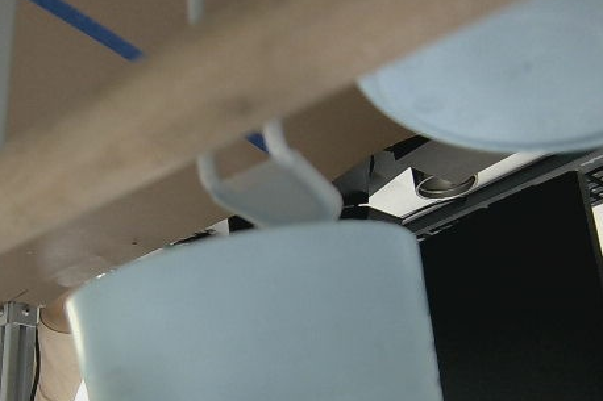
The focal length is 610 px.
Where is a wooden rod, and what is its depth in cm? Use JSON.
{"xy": [316, 28], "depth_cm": 5.7}
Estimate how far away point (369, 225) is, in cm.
10.9
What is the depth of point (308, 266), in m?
0.101
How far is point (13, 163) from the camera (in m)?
0.080
